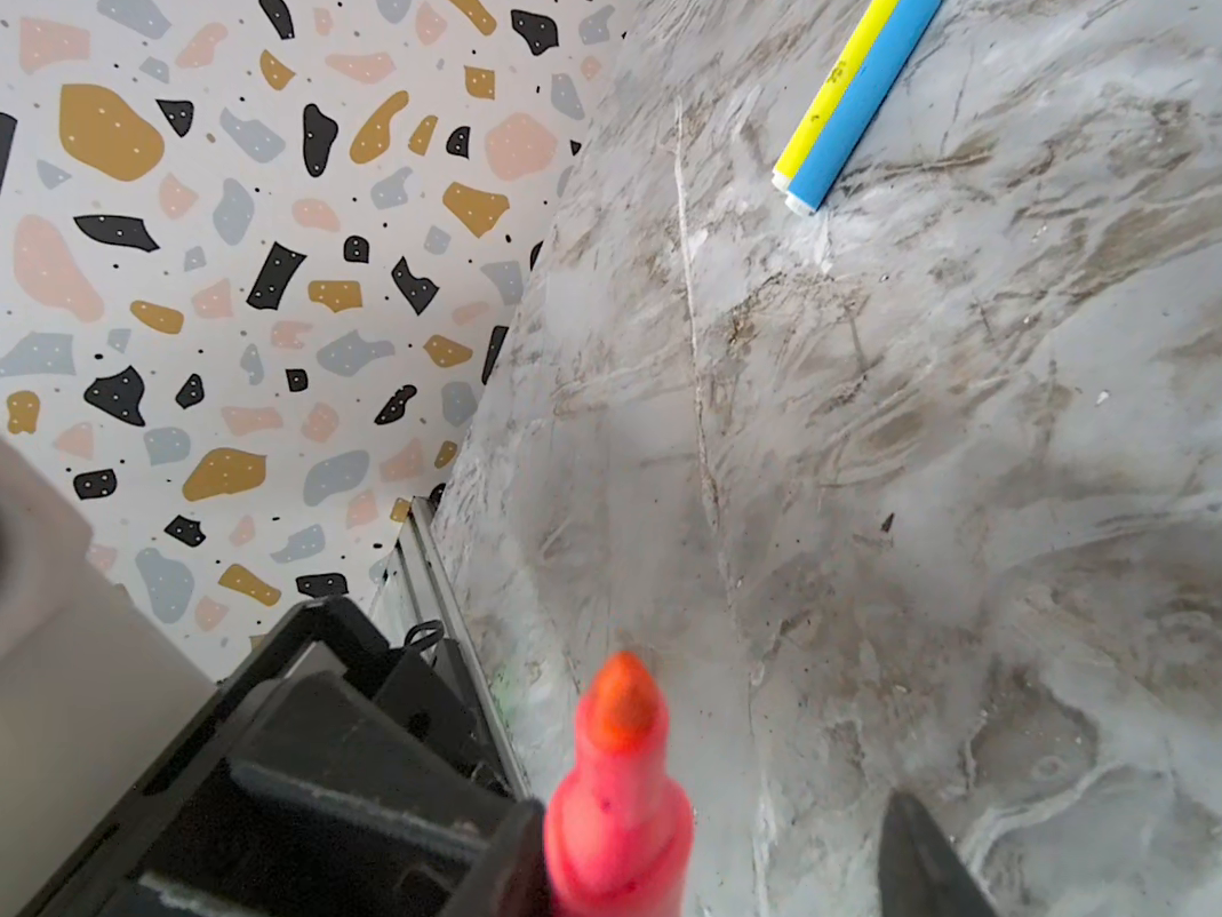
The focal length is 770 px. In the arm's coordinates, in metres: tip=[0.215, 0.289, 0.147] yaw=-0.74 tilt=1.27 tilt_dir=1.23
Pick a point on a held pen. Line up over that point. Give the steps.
Held pen: at (621, 823)
Going straight down, the gripper lands at: (1195, 887)
Error right in the image ≈ 0.020 m (measured in the arm's xy plane; from this camera angle, the point appears left of the landing spot)
Error up in the image ≈ -0.002 m
Image right, in the arm's axes = (cos(yaw), sin(yaw)) = (cos(-0.74), sin(-0.74)) = (0.738, -0.674)
Image up, in the arm's axes = (-sin(yaw), cos(yaw)) = (0.674, 0.738)
Move = error right * image right + error up * image up = 0.020 * (0.738, -0.674) + (-0.002) * (0.674, 0.738) = (0.013, -0.015) m
Goal = tip + move = (0.215, 0.289) + (0.013, -0.015) = (0.228, 0.274) m
Distance to move = sqrt(0.013^2 + (-0.015)^2) = 0.01985 m
Lined up before moving (within 0.02 m)? 0.01985 < 0.02, so yes
